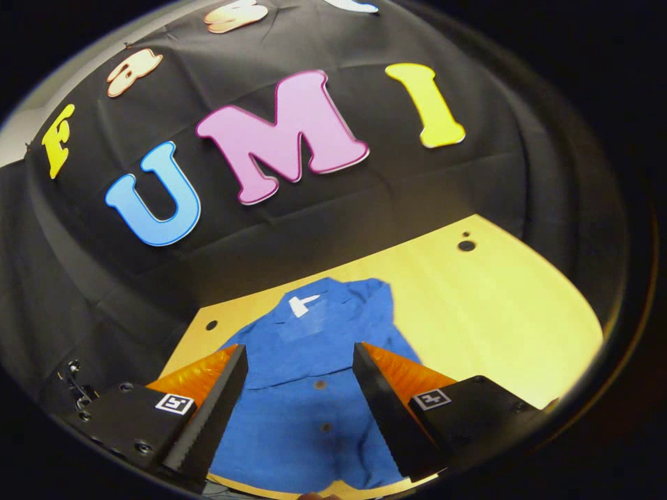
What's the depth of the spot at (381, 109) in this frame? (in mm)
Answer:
About 459 mm.
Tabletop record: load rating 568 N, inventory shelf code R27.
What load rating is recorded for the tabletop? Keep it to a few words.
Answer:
568 N
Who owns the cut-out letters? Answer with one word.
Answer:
Unknown
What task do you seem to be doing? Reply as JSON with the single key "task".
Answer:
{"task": "handling a piece of clothing laid on a table, possibly to fold it"}
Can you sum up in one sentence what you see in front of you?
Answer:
A blue buttoned garment with a white label at its neck lies on a yellow surface between my gripper's jaws, with colourful letters on a black cloth behind it.
